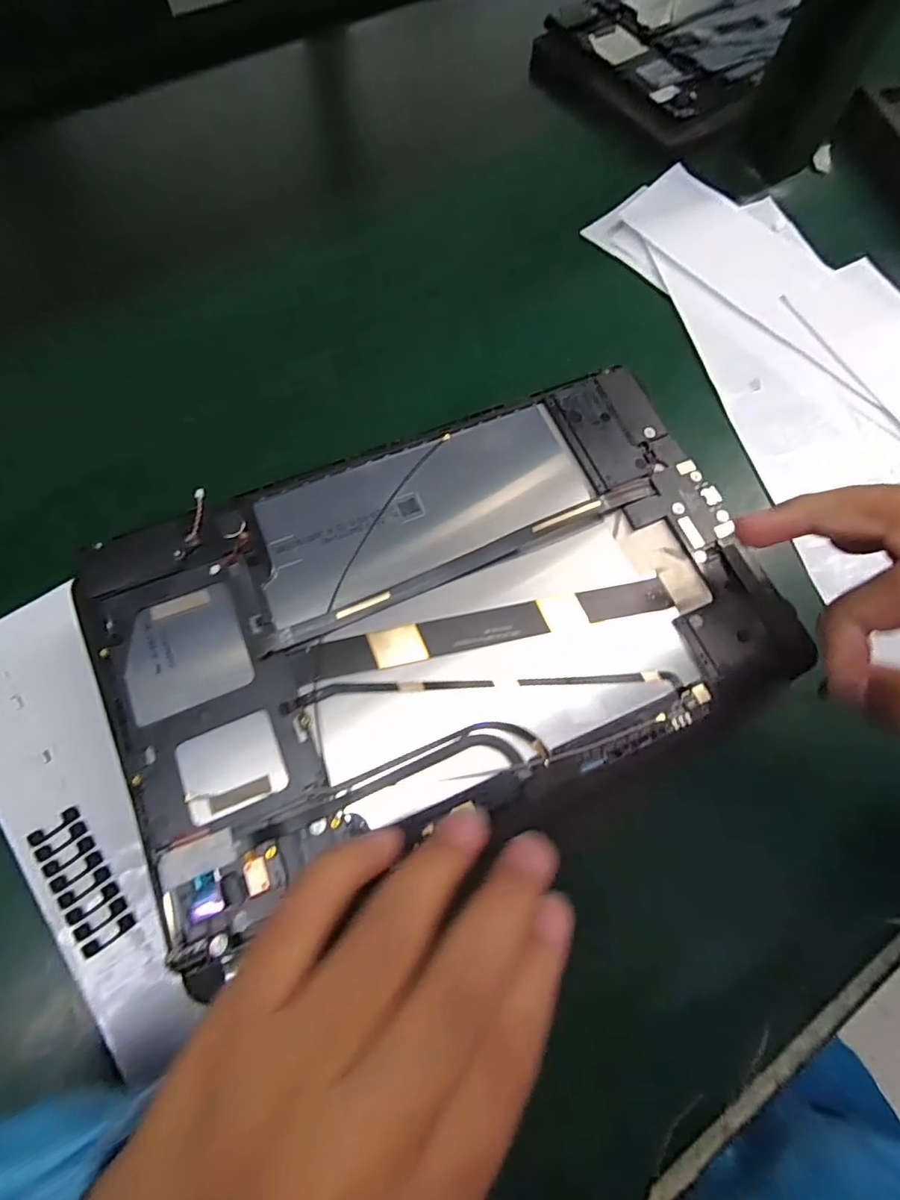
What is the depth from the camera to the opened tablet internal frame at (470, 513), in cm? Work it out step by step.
Edges: (132, 807), (723, 498)
Physical size across the view ≈ 24.9 cm
Size in pixels = sqrt((723 - 132)^2 + (807 - 498)^2) = 667 px
Focal length ≈ 530 px
Distance from the camera = focal length * physical size / size in pixels = 530 * 24.9 / 667 = 19.8 cm
